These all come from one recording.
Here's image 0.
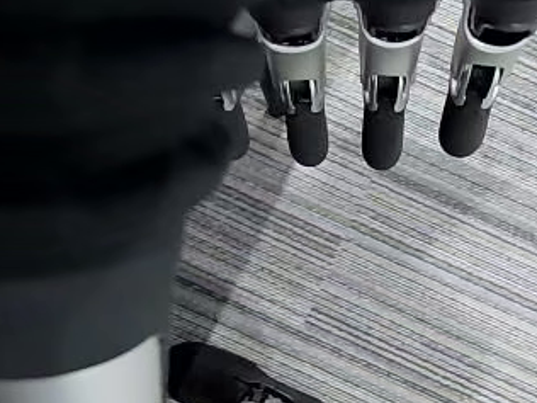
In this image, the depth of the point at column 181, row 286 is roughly 57.4 cm.
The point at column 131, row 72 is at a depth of 6.2 cm.
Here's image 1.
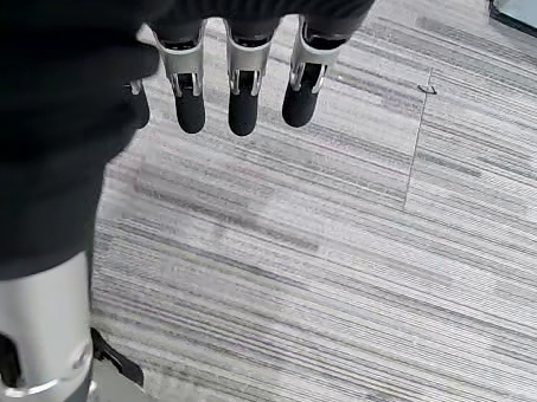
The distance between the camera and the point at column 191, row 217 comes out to 58.0 cm.
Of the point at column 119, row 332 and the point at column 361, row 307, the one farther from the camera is the point at column 361, row 307.
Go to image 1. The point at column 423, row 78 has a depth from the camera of 73.6 cm.
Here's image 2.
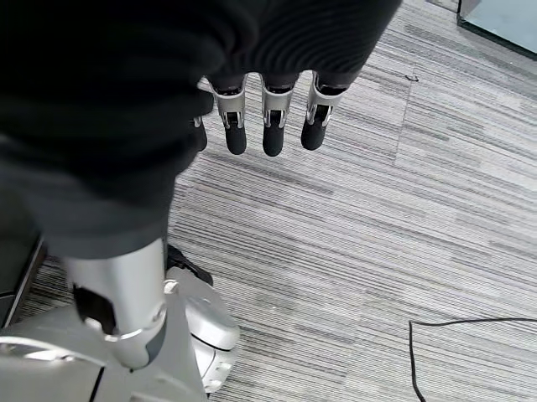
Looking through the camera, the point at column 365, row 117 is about 62.9 cm away.
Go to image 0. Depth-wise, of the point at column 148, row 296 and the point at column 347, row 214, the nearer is the point at column 148, row 296.
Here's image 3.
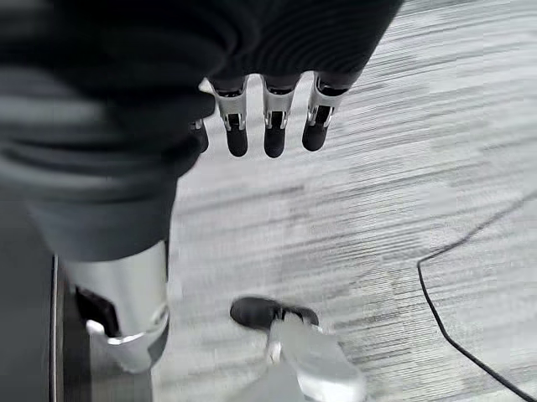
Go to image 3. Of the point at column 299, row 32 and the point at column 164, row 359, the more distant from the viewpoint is the point at column 164, row 359.
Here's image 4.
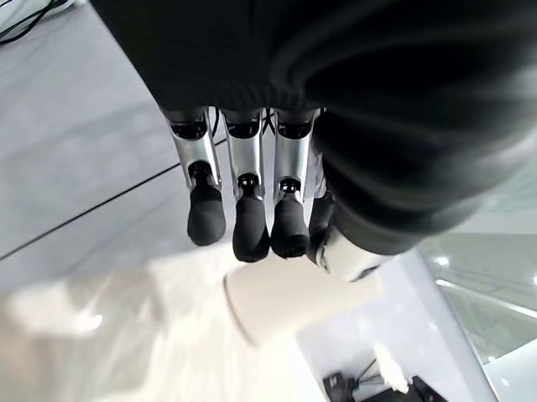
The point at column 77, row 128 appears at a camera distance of 53.3 cm.
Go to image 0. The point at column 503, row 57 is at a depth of 13.9 cm.
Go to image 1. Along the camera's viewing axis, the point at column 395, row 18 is 75.8 cm out.
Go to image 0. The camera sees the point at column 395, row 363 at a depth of 51.7 cm.
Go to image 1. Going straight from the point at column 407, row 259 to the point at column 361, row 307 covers 11.4 cm.
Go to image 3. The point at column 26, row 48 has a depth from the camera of 4.3 cm.
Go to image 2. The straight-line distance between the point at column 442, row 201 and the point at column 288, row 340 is 47.5 cm.
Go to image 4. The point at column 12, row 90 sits 52.9 cm from the camera.
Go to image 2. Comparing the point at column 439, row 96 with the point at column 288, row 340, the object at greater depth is the point at column 439, row 96.
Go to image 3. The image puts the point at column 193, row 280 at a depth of 60.2 cm.
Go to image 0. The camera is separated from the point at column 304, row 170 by 59.0 cm.
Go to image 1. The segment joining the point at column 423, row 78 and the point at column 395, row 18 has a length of 13.0 cm.
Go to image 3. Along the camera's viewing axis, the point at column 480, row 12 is 66.3 cm out.
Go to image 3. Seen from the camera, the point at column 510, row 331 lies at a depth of 50.0 cm.
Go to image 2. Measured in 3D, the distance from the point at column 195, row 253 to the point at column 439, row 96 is 69.6 cm.
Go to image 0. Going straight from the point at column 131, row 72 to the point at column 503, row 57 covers 11.0 cm.
